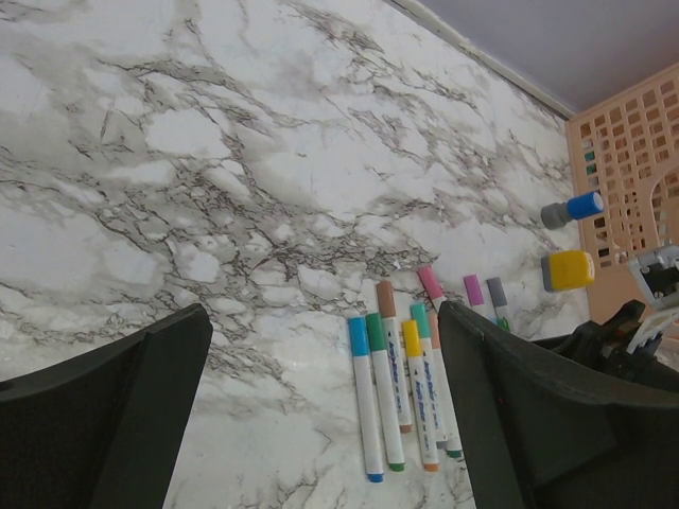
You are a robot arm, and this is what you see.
Input: What's the distance to pixel x=465, y=200 from the camera position?
Output: Approx. 17.7 in
Input: depth from camera for pixel x=52, y=343
Output: Approx. 8.9 in
Input: Pixel x=70, y=47 and pixel x=466, y=249: how much farther off is the second one?
Output: Approx. 6.4 in
Input: the depth at pixel x=222, y=217?
Output: Approx. 11.7 in
Input: Range to pixel x=131, y=312?
Output: Approx. 9.9 in
